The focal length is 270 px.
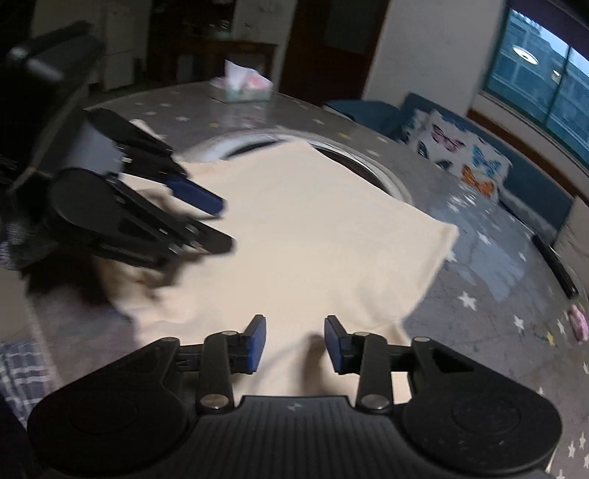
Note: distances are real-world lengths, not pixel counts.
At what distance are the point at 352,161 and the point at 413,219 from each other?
163 mm

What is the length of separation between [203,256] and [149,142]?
0.105m

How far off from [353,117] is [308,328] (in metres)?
1.274

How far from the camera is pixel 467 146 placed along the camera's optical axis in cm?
122.7

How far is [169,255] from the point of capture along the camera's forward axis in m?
0.150

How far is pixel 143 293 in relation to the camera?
7.01 inches

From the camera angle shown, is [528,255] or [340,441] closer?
[340,441]

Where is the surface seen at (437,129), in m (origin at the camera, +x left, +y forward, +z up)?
(-0.817, 1.295, 0.720)

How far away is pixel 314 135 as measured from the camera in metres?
0.472

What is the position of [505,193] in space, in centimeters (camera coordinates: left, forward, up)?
(-128.2, 127.5, 37.7)

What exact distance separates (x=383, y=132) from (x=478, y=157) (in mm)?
593

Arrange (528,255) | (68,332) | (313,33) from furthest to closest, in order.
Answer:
(313,33)
(528,255)
(68,332)

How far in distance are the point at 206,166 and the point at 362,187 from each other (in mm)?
207

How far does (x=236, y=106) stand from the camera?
0.531m

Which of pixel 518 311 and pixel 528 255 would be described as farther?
pixel 528 255

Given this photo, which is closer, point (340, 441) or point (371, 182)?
point (340, 441)

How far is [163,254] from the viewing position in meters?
0.145

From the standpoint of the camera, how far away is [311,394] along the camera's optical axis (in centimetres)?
15.8

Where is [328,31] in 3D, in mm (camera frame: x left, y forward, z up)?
(-307, 1880, 2049)

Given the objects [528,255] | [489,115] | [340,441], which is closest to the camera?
[340,441]

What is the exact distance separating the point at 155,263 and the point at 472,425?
6.51 inches

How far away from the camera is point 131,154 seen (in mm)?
161

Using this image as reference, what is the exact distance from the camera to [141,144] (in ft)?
0.576
